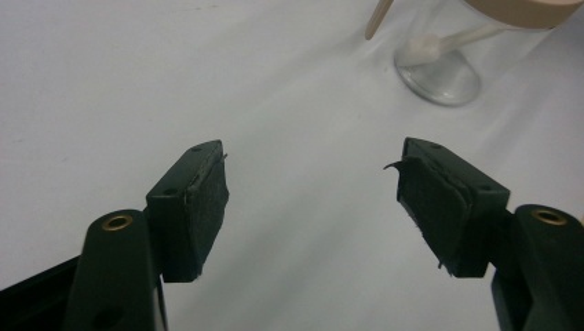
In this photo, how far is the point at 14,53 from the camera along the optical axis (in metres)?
0.211

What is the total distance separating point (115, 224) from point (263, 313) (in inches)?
4.46

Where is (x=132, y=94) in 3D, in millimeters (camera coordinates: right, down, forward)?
(-112, -50, 210)

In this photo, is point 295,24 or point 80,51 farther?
point 295,24

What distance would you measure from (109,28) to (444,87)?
0.271 meters

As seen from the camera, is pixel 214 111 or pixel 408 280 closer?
pixel 408 280

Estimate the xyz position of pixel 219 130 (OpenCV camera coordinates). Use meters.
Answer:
(-0.050, -0.024, 0.206)

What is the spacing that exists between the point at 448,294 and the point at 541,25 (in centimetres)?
16.6

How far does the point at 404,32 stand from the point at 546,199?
0.181m

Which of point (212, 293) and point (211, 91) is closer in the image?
point (212, 293)

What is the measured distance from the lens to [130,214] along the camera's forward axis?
0.072 metres

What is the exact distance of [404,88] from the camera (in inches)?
9.77

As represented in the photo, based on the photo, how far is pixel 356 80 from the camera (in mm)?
244

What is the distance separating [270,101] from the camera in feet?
0.732

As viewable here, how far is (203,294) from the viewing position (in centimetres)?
16.0

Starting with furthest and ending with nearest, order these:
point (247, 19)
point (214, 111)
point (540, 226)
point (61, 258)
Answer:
point (247, 19) → point (214, 111) → point (61, 258) → point (540, 226)

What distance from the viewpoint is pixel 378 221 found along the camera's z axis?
193 mm

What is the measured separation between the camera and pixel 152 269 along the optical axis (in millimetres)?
58

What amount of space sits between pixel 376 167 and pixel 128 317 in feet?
0.607

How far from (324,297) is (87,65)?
22.7cm

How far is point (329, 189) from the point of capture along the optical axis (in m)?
0.198

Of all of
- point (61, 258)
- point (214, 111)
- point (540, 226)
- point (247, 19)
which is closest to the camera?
point (540, 226)

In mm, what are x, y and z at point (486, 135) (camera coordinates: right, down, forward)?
(156, -24, 238)
